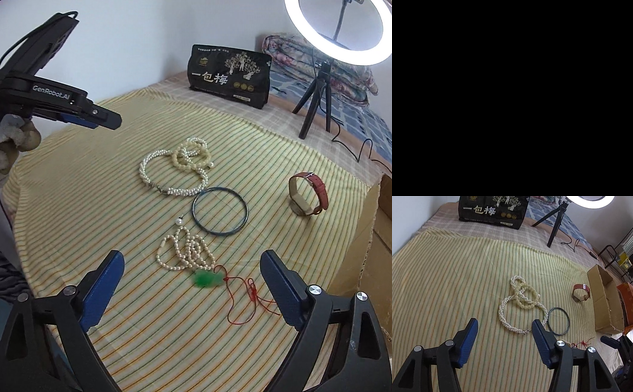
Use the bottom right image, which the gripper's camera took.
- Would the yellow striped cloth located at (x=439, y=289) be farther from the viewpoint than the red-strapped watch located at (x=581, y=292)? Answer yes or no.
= No.
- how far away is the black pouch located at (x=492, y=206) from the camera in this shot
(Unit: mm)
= 293
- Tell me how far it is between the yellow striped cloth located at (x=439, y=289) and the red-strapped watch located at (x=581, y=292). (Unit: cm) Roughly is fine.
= 40
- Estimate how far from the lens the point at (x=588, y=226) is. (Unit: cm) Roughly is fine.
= 133
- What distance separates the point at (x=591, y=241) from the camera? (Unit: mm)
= 1558
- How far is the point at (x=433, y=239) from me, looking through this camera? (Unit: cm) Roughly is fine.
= 24
